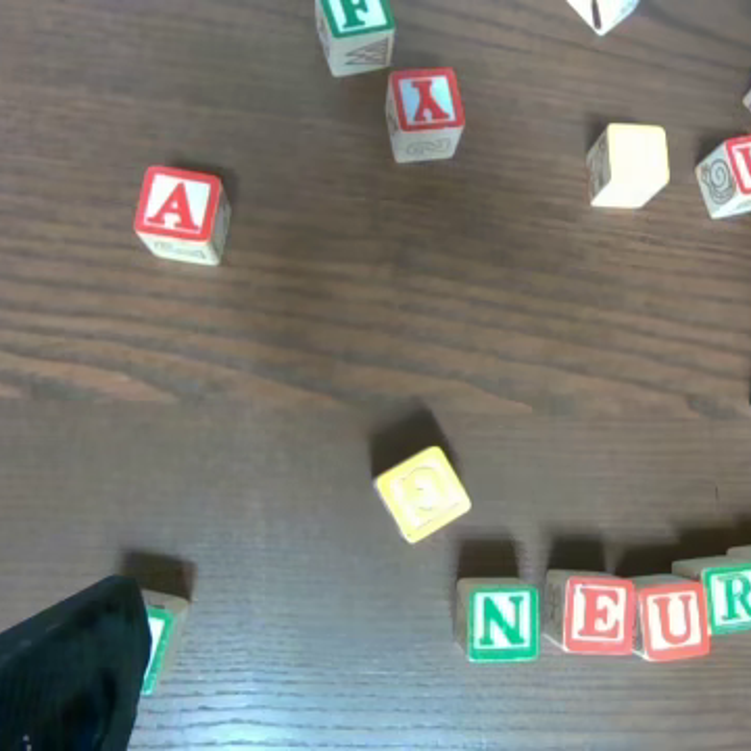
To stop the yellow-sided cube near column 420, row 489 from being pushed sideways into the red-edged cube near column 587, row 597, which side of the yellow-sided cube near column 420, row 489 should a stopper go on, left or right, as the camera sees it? right
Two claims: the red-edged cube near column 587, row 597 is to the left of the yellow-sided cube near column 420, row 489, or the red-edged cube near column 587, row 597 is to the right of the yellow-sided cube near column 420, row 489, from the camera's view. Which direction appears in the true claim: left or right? right
